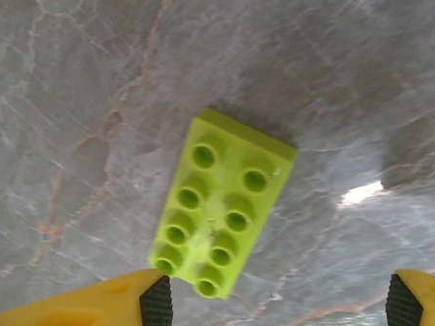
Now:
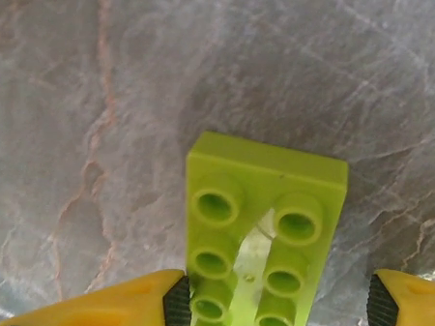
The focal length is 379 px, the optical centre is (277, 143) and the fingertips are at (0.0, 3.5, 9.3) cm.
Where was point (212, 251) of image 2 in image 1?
[191, 189]
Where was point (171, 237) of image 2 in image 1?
[158, 181]
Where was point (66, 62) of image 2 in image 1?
[123, 36]
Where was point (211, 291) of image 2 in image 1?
[181, 221]
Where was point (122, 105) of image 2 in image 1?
[153, 76]
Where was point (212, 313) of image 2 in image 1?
[178, 239]
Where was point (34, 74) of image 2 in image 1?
[95, 39]
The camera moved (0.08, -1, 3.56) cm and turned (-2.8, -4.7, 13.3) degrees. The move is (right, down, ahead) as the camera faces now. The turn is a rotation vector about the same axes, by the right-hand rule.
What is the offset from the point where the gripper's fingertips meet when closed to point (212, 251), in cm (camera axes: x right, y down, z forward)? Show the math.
In image 1: (191, 189)
Lens distortion: small
Without the rotation = (191, 189) rotated by (2.8, 4.7, -13.3) degrees = (234, 185)
Shift in y = 185 - 251 = -66 px
Pixels from centre = 185 - 143 = 42 px
Depth = (focal length * move down - pixels from centre * move ahead) / shift = (379 * (-1) - 42 * 3.56) / (-66) = (-379 - 149.52) / (-66) = -528.52 / (-66) = 8.0 cm
Right of the camera = (x - centre x) * depth / focal length = (212 - 277) * 8.0 / 379 = -1.4 cm
Down from the camera = (y - centre y) * depth / focal length = (251 - 143) * 8.0 / 379 = 2.3 cm
From the fingertips = (right, down, depth) - fingertips = (-1.4, 2.3, 8.0) - (0.0, 3.5, 9.3) = (-1.4, -1.2, -1.3) cm
Between the fingers? maybe
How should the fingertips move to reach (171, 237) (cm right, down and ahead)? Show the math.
In image 1: (158, 181)
Lens distortion: small
Without the rotation = (158, 181) rotated by (2.8, 4.7, -13.3) degrees = (201, 184)
Shift in y = 184 - 237 = -53 px
Pixels from centre = 184 - 143 = 41 px
Depth = (focal length * move down - pixels from centre * move ahead) / shift = (379 * (-1) - 41 * 3.56) / (-53) = (-379 - 145.96) / (-53) = -524.96 / (-53) = 9.9 cm
Right of the camera = (x - centre x) * depth / focal length = (171 - 277) * 9.9 / 379 = -2.8 cm
Down from the camera = (y - centre y) * depth / focal length = (237 - 143) * 9.9 / 379 = 2.5 cm
From the fingertips = (right, down, depth) - fingertips = (-2.8, 2.5, 9.9) - (0.0, 3.5, 9.3) = (-2.8, -1.0, 0.6) cm
Between the fingers? maybe
